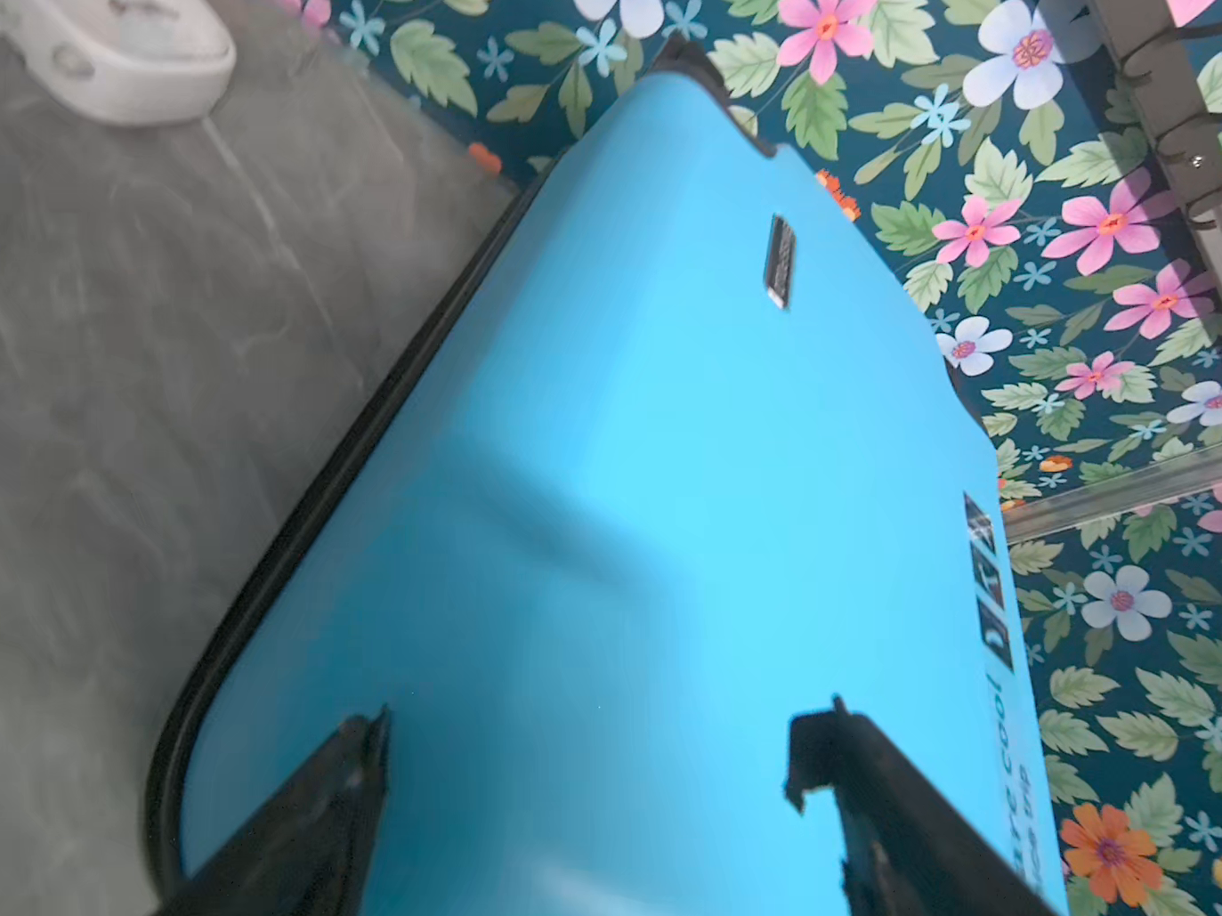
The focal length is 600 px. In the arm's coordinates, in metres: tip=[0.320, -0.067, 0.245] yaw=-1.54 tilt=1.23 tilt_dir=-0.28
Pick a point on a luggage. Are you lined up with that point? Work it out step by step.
Luggage: at (643, 524)
Spot straight below the gripper: (514, 778)
Gap right in the image ≈ 0.024 m
Gap up in the image ≈ 0.050 m
Image right, in the arm's axes = (cos(yaw), sin(yaw)) = (cos(-1.54), sin(-1.54)) = (0.031, -1.000)
Image up, in the arm's axes = (-sin(yaw), cos(yaw)) = (1.000, 0.031)
Move = gap right × image right + gap up × image up = 0.024 × (0.031, -1.000) + 0.050 × (1.000, 0.031) = (0.051, -0.022) m
Goal = tip + move = (0.320, -0.067) + (0.051, -0.022) = (0.371, -0.089) m
Length of the move = √(0.051² + (-0.022)²) = 0.056 m
Lined up (within 0.02 m)? 0.056 ≥ 0.02, so no
